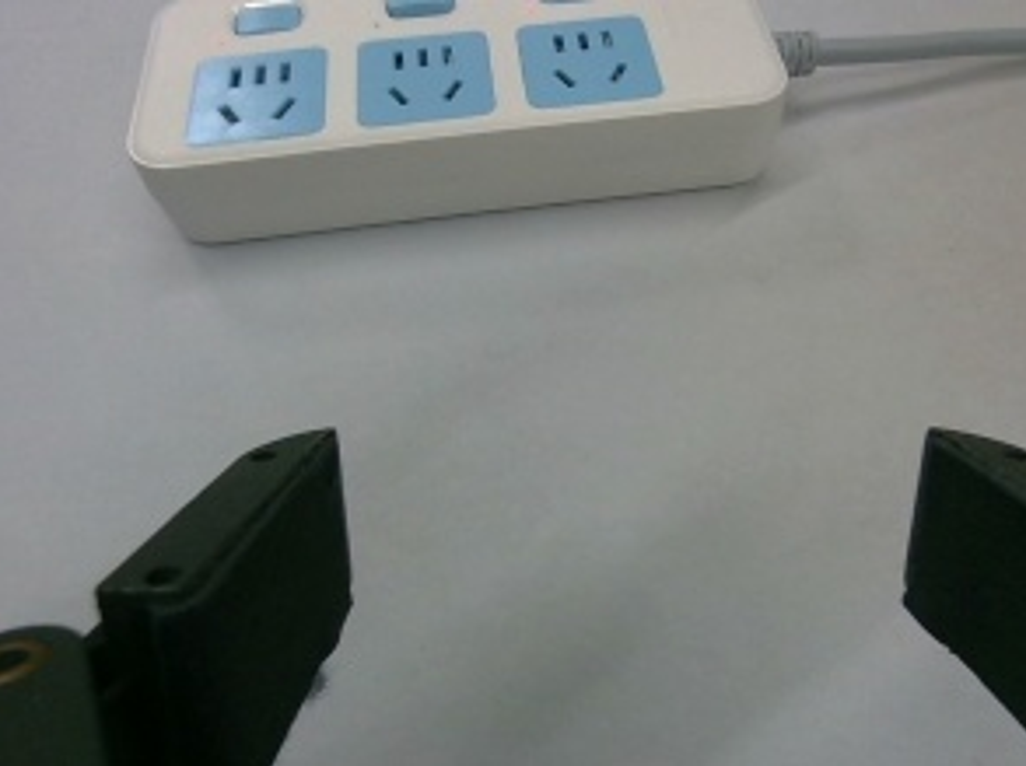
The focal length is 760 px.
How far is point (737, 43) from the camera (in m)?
0.202
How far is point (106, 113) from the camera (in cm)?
23.3
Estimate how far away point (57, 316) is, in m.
0.194
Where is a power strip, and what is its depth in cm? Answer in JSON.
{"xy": [337, 113], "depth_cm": 18.8}
